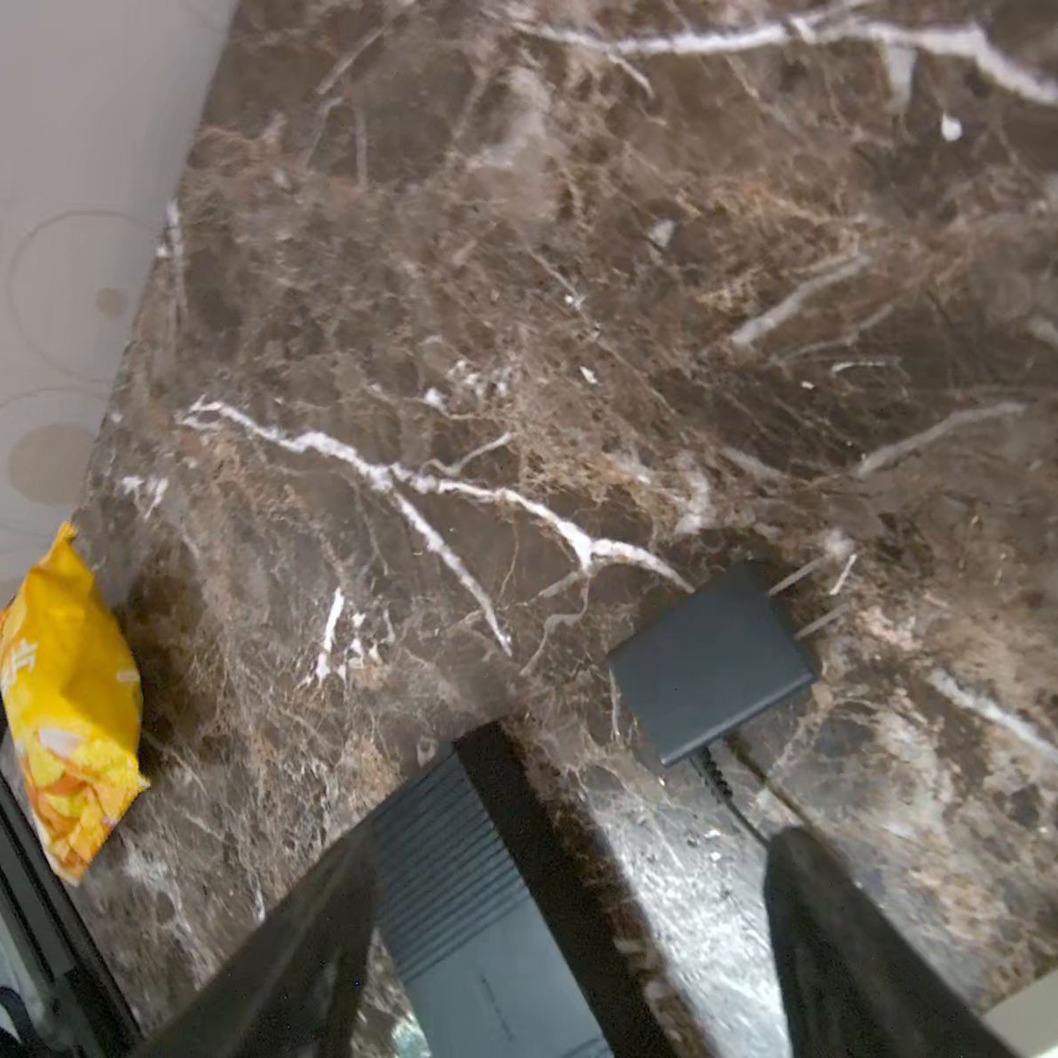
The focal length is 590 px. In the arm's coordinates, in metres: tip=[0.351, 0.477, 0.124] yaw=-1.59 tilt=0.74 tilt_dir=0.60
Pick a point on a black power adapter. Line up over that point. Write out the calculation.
Black power adapter: at (711, 673)
Going straight down, the gripper lands at: (698, 750)
Offset right in the picture: about 0.005 m
Offset up in the picture: about 0.019 m
Picture right, in the arm's axes = (cos(yaw), sin(yaw)) = (cos(-1.59), sin(-1.59)) = (-0.019, -1.000)
Picture up, in the arm's axes = (-sin(yaw), cos(yaw)) = (1.000, -0.019)
Move = offset right * picture right + offset up * picture up = 0.005 * (-0.019, -1.000) + 0.019 * (1.000, -0.019) = (0.019, -0.005) m
New position = tip + move = (0.351, 0.477) + (0.019, -0.005) = (0.370, 0.472) m
Distance to move = sqrt(0.019^2 + (-0.005)^2) = 0.01965 m
Lined up before moving (within 0.02 m)? 0.01965 < 0.02, so yes
